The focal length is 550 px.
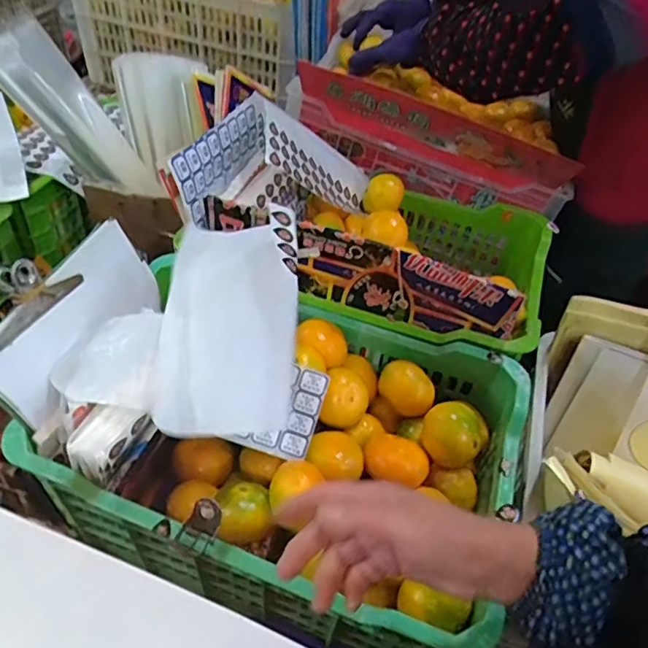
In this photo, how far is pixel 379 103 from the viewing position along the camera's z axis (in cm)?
94.3

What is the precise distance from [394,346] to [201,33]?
117.2 centimetres

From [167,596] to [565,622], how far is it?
250 millimetres

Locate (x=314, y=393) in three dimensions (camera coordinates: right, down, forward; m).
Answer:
(-0.010, 0.072, 0.569)

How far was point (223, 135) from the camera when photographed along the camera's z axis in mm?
747

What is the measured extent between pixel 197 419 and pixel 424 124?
0.690 m

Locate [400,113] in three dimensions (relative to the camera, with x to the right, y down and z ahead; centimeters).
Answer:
(13.1, -35.9, 94.0)

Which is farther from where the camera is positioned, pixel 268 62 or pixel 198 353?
pixel 268 62

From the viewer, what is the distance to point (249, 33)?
1410 mm

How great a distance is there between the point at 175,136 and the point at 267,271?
0.445 meters

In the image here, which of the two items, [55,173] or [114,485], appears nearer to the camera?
[114,485]

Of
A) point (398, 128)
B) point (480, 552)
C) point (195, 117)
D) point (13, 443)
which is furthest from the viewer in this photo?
point (398, 128)

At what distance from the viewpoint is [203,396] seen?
492 mm

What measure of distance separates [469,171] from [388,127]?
0.551 ft

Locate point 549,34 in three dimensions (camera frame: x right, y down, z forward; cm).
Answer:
(31.8, -40.9, 77.8)

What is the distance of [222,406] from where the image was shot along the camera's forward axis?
48.3 cm

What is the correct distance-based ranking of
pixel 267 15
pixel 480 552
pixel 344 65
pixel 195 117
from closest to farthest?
pixel 480 552, pixel 195 117, pixel 344 65, pixel 267 15

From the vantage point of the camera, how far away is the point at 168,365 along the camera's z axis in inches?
20.06

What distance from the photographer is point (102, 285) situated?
0.603 metres

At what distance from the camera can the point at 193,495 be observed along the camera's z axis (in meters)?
0.568

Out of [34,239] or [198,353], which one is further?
[34,239]

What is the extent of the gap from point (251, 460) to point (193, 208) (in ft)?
1.111

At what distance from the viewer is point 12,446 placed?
0.504m
